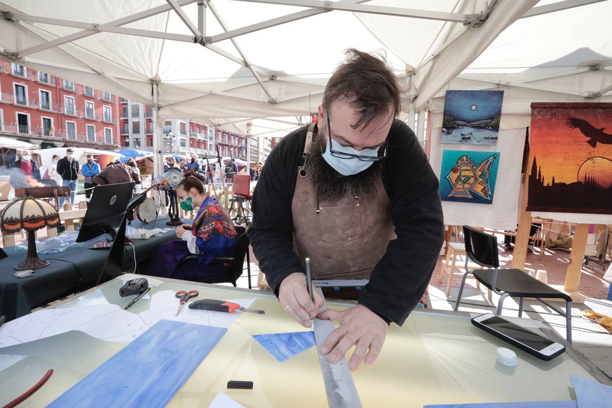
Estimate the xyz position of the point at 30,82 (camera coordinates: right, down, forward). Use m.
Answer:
(-22.40, -9.88, 23.36)

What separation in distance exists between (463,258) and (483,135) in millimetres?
2927

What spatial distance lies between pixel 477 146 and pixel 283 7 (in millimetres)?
2834

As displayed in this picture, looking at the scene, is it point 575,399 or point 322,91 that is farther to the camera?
point 322,91

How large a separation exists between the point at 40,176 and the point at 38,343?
12.9 meters

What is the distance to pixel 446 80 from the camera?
2.42 meters

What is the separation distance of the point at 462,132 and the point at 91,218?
3732 millimetres

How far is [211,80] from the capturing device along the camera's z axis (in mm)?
4926

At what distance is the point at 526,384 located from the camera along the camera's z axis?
825mm

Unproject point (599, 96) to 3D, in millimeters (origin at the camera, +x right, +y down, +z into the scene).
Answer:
(3652, -1338, 3574)

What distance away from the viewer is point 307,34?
384cm

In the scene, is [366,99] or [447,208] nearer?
[366,99]

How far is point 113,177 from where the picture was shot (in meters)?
5.73

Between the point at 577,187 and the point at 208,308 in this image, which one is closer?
the point at 208,308

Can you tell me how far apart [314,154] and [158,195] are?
476cm

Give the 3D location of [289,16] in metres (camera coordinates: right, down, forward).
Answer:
(-0.16, -1.77, 2.72)

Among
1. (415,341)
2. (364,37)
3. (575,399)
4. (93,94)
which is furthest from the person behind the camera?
(93,94)

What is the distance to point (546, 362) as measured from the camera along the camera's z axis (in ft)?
3.04

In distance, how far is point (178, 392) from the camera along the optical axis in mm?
744

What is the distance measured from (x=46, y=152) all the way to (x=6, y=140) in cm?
203

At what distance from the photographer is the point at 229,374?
819mm

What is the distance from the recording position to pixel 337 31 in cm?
374

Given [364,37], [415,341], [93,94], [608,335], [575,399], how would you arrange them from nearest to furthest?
[575,399] < [415,341] < [608,335] < [364,37] < [93,94]
